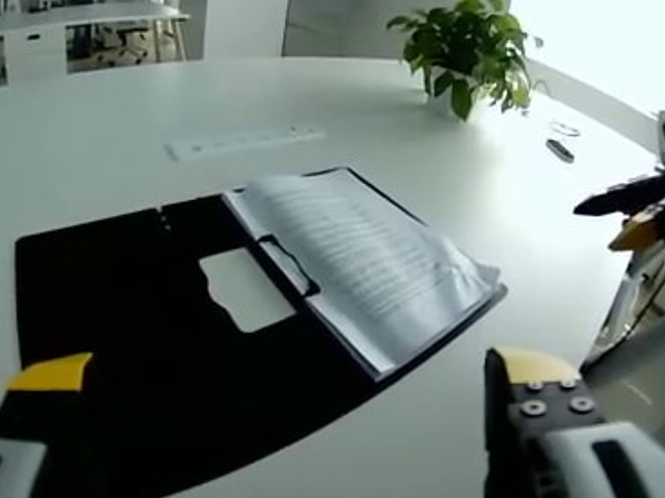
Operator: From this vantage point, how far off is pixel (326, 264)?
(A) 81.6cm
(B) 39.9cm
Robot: (B)
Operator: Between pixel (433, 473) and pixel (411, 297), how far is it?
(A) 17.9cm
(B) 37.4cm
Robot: (A)
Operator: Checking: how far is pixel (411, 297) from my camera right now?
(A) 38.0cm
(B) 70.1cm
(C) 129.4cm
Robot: (A)
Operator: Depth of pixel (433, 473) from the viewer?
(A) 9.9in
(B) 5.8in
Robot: (A)
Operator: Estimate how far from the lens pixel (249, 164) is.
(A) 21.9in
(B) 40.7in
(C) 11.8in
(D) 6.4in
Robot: (A)
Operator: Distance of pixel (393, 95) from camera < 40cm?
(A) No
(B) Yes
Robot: (A)
